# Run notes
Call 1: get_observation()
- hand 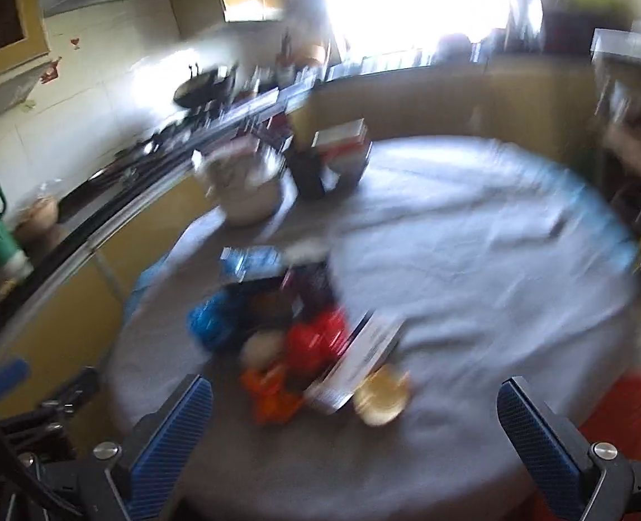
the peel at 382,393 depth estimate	295 mm.
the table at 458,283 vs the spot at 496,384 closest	The spot at 496,384.
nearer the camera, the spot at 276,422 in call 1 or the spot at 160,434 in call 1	The spot at 160,434 in call 1.
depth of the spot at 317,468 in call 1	265 mm.
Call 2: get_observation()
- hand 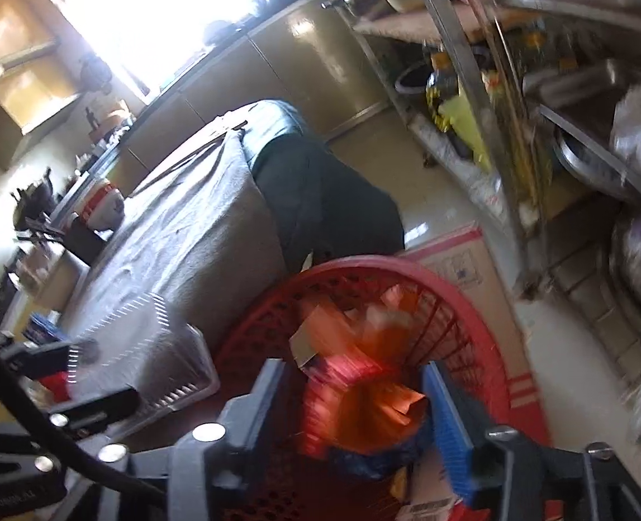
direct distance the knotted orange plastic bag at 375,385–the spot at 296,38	1634 mm.
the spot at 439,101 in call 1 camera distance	1454 mm.
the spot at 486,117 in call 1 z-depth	1400 mm.
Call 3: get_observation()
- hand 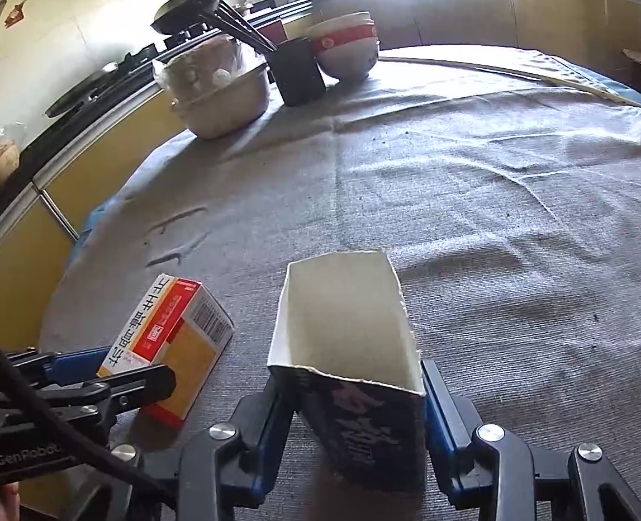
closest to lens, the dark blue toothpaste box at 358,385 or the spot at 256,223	The dark blue toothpaste box at 358,385.
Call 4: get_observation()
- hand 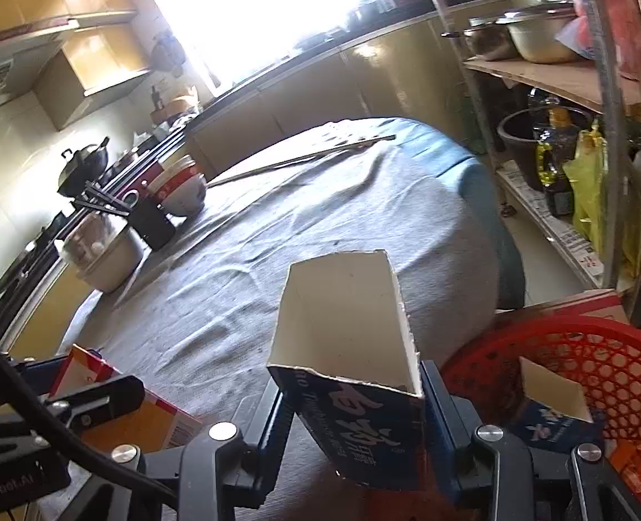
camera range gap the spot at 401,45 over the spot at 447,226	1044 mm.
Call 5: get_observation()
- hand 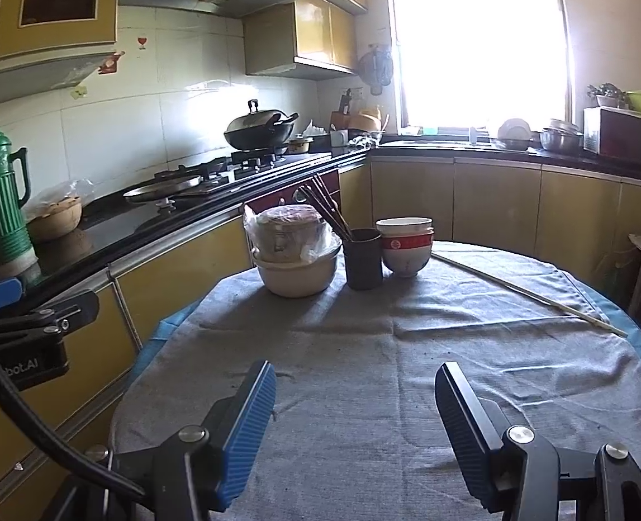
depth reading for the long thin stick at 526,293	572 mm.
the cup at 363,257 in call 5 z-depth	650 mm.
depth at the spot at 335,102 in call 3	467 mm.
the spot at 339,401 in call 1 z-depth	300 mm.
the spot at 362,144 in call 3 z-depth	345 mm.
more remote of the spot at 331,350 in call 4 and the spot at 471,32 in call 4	The spot at 471,32 in call 4.
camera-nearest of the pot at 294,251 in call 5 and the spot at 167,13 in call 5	The pot at 294,251 in call 5.
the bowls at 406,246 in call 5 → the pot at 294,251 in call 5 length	212 mm.
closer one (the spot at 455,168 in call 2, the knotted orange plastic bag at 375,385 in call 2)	The knotted orange plastic bag at 375,385 in call 2.
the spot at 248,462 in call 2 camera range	69 mm.
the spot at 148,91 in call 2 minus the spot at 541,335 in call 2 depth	1339 mm.
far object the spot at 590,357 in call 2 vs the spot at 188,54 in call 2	The spot at 188,54 in call 2.
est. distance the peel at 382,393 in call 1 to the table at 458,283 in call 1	182 mm.
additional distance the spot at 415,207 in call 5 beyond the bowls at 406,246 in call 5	1029 mm.
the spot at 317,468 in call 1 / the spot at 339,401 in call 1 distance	68 mm.
